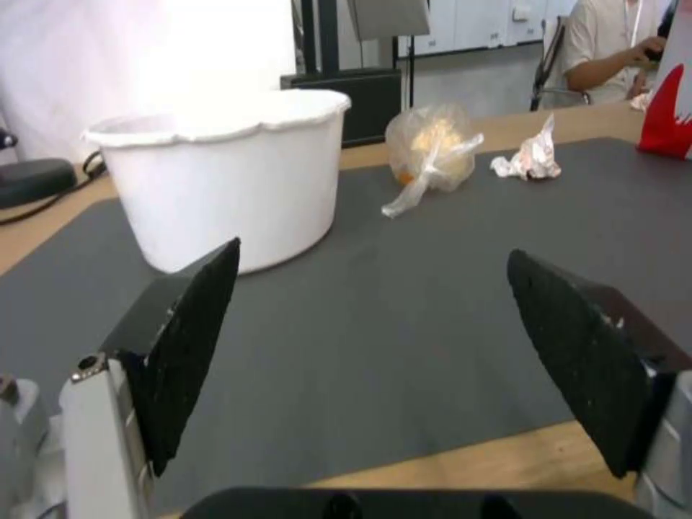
**Question:** Along the viewing direction, how far away is the spot at pixel column 133, row 348? Measure in centimeters. A rough figure will do. Number only.
**Answer:** 8

**Question:** For my depth test, please say which of the spot at pixel column 632, row 437 and the spot at pixel column 268, row 165 is the farther object.
**Answer:** spot at pixel column 268, row 165

**Question:** What depth would a depth sensor at the camera report for the spot at pixel column 184, row 223? Measure in centimeters. A rough figure will do. Number only.
**Answer:** 25

**Question:** How far is the spot at pixel column 382, row 402 from where the picture was taken? Measure in centimeters. A rough figure will do. Number only.
**Answer:** 18

**Question:** Depth of the spot at pixel column 412, row 31 from the viewer? Measure in centimeters. A rough figure will do. Number only.
**Answer:** 170

